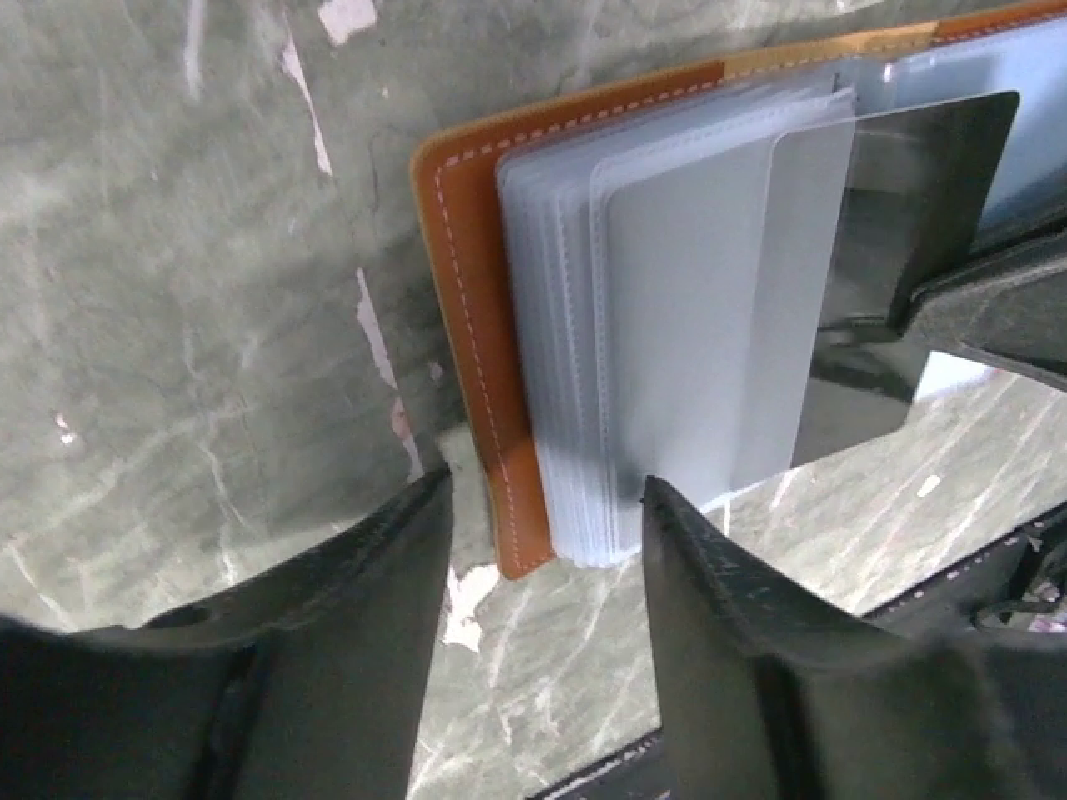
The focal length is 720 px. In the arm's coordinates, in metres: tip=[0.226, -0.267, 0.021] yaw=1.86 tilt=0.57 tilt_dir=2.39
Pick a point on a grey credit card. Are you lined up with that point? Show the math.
Grey credit card: at (924, 217)
Going straight down, the gripper lands at: (545, 488)
Error right in the picture ≈ 0.082 m
Error up in the picture ≈ 0.048 m
Picture right, in the arm's axes = (cos(yaw), sin(yaw)) = (cos(1.86), sin(1.86)) = (-0.285, 0.958)
Picture up, in the arm's axes = (-sin(yaw), cos(yaw)) = (-0.958, -0.285)
Move = error right × picture right + error up × picture up = 0.082 × (-0.285, 0.958) + 0.048 × (-0.958, -0.285) = (-0.069, 0.065) m
Target = tip + move = (0.226, -0.267) + (-0.069, 0.065) = (0.157, -0.202) m
Length of the move = √((-0.069)² + 0.065²) = 0.095 m
Lined up (within 0.02 m)? 0.095 ≥ 0.02, so no
